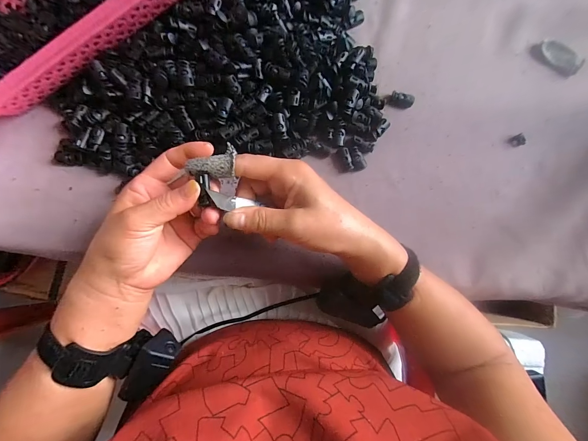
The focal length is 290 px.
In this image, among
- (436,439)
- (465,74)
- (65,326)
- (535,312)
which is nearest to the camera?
(436,439)

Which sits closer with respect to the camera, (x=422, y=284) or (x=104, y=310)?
(x=104, y=310)

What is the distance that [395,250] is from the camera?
0.837 feet

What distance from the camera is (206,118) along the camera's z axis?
31.6cm

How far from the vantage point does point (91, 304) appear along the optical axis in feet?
0.78

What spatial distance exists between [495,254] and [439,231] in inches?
2.83

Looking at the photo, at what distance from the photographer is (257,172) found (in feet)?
0.79

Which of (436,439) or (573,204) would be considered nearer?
(436,439)

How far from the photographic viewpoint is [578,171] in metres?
0.34

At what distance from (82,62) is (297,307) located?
0.35m

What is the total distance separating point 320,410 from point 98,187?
0.32 metres

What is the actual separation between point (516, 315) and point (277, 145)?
0.77 metres

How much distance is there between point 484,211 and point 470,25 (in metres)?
0.24

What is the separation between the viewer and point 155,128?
1.037 ft

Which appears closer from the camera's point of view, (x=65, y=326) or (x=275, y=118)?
(x=65, y=326)

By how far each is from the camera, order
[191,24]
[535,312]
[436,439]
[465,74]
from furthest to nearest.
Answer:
[535,312], [465,74], [191,24], [436,439]

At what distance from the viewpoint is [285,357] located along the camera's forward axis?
26.9cm

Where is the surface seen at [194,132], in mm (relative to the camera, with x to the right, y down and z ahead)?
(-105, -94, 319)

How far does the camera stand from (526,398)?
23.0 centimetres

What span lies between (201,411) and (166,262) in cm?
12.5

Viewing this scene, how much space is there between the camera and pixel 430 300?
0.874ft

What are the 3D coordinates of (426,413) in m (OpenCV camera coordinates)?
(0.095, 0.138, 0.197)

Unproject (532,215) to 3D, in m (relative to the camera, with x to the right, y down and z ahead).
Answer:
(0.291, -0.006, 0.341)
